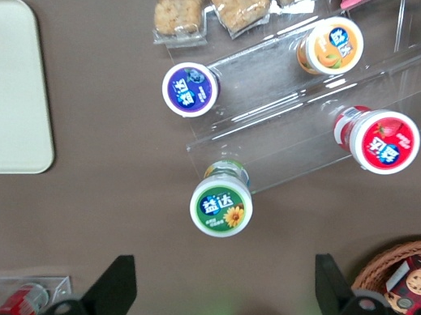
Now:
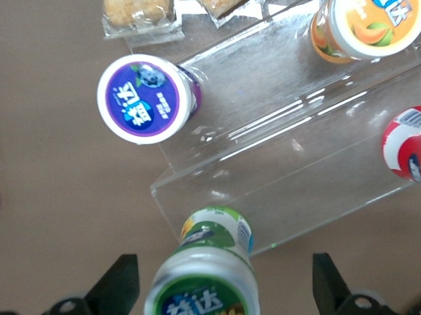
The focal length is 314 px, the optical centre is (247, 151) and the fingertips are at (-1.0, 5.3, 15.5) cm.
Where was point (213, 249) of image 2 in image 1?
[228, 175]
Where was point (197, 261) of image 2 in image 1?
[220, 180]
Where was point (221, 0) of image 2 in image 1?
[237, 22]
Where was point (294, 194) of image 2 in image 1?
[278, 156]
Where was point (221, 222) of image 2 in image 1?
[230, 168]
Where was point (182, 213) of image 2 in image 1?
[205, 163]
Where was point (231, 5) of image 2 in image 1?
[244, 25]
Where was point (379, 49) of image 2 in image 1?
[332, 70]
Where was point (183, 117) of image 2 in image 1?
[213, 102]
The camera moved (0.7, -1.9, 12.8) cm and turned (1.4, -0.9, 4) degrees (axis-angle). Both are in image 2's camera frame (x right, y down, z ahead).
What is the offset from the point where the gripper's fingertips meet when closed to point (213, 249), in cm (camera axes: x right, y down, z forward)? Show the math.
In image 1: (228, 175)
Lens distortion: small
Corrected for the turn = (228, 175) rotated by (-1.4, 0.9, -4) degrees = (235, 184)
Parallax in y = 184 - 249 = -65 px
Pixels from centre = 184 - 151 = 33 px
Depth = (focal length × move down - pixels from centre × move ahead) / parallax = (314 × (-1.9) - 33 × 12.8) / (-65) = (-596.6 - 422.4) / (-65) = -1019 / (-65) = 15.7 cm
Right of the camera = (x - centre x) × depth / focal length = (213 - 247) × 15.7 / 314 = -1.7 cm
Down from the camera = (y - centre y) × depth / focal length = (249 - 151) × 15.7 / 314 = 4.9 cm
From the fingertips = (right, down, depth) - fingertips = (-1.7, 4.9, 15.7) - (-1.0, 5.3, 15.5) = (-0.7, -0.4, 0.2) cm
Between the fingers? yes
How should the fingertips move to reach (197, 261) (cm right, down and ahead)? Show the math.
In image 1: (220, 180)
Lens distortion: small
Corrected for the turn = (220, 180) rotated by (-1.4, 0.9, -4) degrees = (227, 189)
Parallax in y = 189 - 261 = -72 px
Pixels from centre = 189 - 151 = 38 px
Depth = (focal length × move down - pixels from centre × move ahead) / parallax = (314 × (-1.9) - 38 × 12.8) / (-72) = (-596.6 - 486.4) / (-72) = -1083 / (-72) = 15.0 cm
Right of the camera = (x - centre x) × depth / focal length = (197 - 247) × 15.0 / 314 = -2.4 cm
Down from the camera = (y - centre y) × depth / focal length = (261 - 151) × 15.0 / 314 = 5.3 cm
From the fingertips = (right, down, depth) - fingertips = (-2.4, 5.3, 15.0) - (-1.0, 5.3, 15.5) = (-1.4, 0.0, -0.5) cm
Between the fingers? yes
